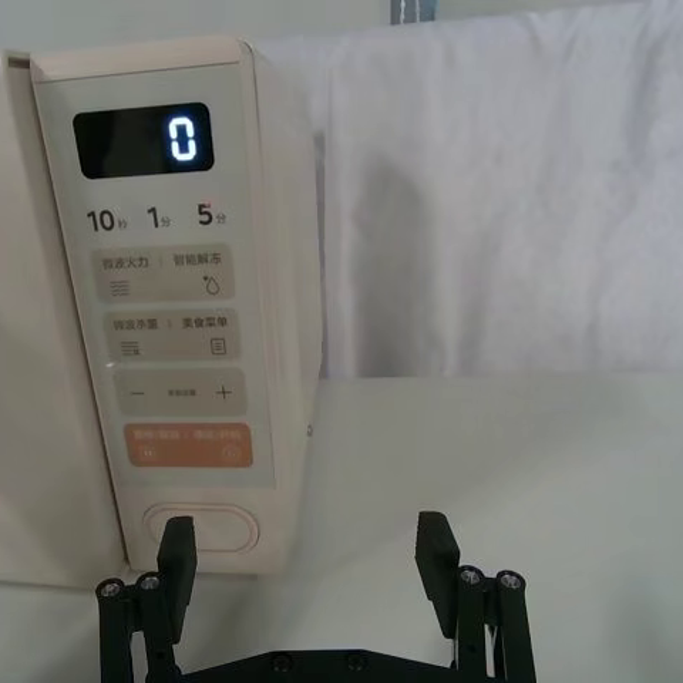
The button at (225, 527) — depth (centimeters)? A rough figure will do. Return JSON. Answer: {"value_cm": 27}
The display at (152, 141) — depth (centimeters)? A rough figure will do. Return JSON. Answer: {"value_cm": 21}
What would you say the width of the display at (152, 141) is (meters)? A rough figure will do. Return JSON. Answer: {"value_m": 0.02}
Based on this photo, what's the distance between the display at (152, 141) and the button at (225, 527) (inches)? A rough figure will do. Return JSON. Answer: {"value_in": 7}
